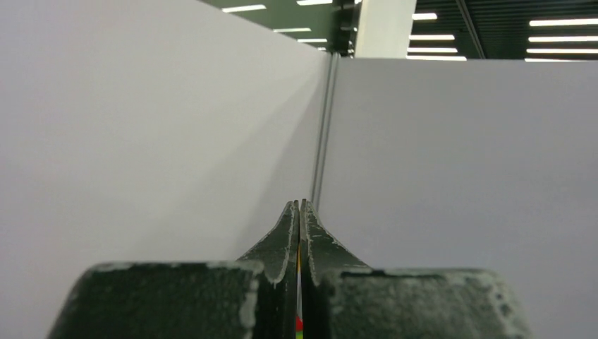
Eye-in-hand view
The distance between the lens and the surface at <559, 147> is 27.8 inches.
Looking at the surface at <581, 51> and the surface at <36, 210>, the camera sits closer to the surface at <36, 210>.
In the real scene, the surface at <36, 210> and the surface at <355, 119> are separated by 31.5 inches, point to point.
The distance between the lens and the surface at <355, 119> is 38.3 inches.
